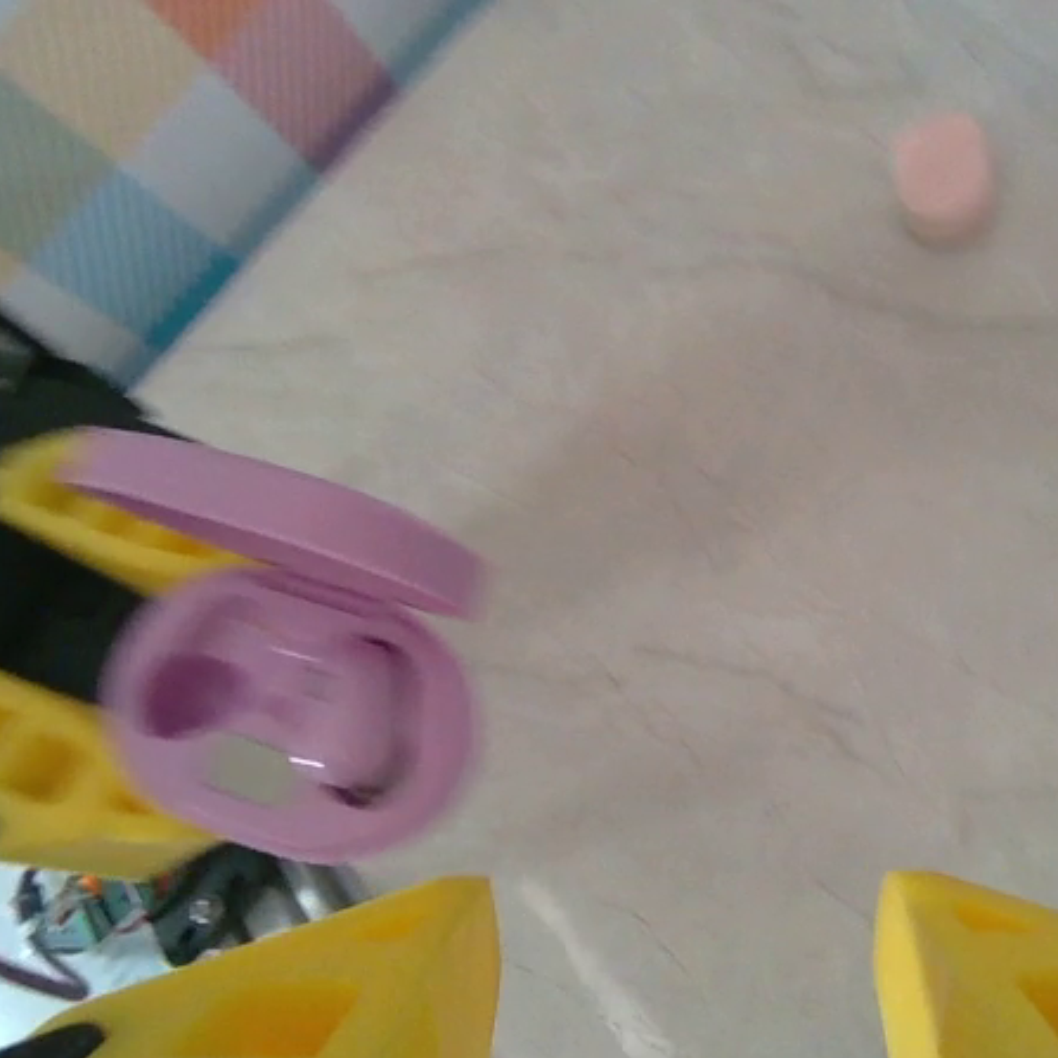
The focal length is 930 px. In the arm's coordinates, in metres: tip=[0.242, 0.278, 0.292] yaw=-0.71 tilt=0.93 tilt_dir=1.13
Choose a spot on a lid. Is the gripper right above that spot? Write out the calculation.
Lid: pixel (287, 519)
Going straight down, the gripper lands at: (945, 966)
Offset right in the image ≈ -0.045 m
Offset up in the image ≈ 0.046 m
Image right, in the arm's axes = (cos(yaw), sin(yaw)) = (cos(-0.71), sin(-0.71)) = (0.758, -0.652)
Image up, in the arm's axes = (-sin(yaw), cos(yaw)) = (0.652, 0.758)
Move = offset right × image right + offset up × image up = -0.045 × (0.758, -0.652) + 0.046 × (0.652, 0.758) = (-0.004, 0.064) m
New position = tip + move = (0.242, 0.278) + (-0.004, 0.064) = (0.238, 0.342) m
Distance to move = √((-0.004)² + 0.064²) = 0.064 m
Lined up (within 0.02 m)? 0.064 ≥ 0.02, so no
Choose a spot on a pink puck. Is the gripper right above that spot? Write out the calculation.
Pink puck: pixel (945, 166)
Going straight down, the gripper lands at: (945, 966)
Offset right in the image ≈ 0.045 m
Offset up in the image ≈ 0.325 m
Image right, in the arm's axes = (cos(yaw), sin(yaw)) = (cos(-0.71), sin(-0.71)) = (0.758, -0.652)
Image up, in the arm's axes = (-sin(yaw), cos(yaw)) = (0.652, 0.758)
Move = offset right × image right + offset up × image up = 0.045 × (0.758, -0.652) + 0.325 × (0.652, 0.758) = (0.246, 0.217) m
New position = tip + move = (0.242, 0.278) + (0.246, 0.217) = (0.488, 0.495) m
Distance to move = √(0.246² + 0.217²) = 0.328 m
Lined up (within 0.02 m)? 0.328 ≥ 0.02, so no
